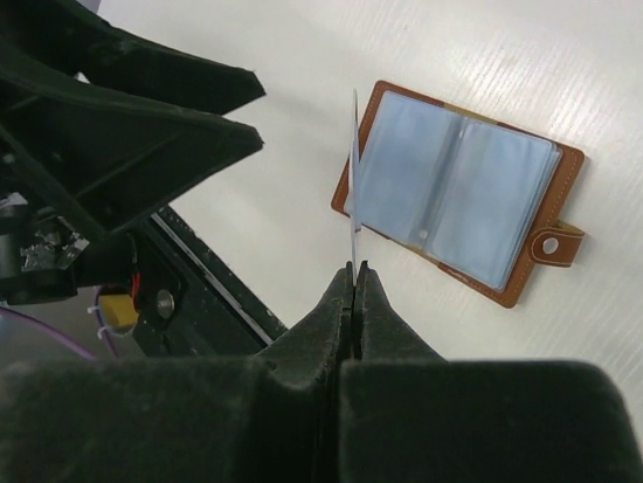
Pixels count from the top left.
**Question:** The card holder at column 469, row 190 — how long is it in millimeters? Just the number.
**Answer:** 159

**Question:** Would a 42 mm slot accommodate the card holder at column 469, row 190 widthwise?
**Answer:** no

**Question:** i need the depth for the card holder at column 469, row 190
I need it in millimeters. Just the number.
**Answer:** 293

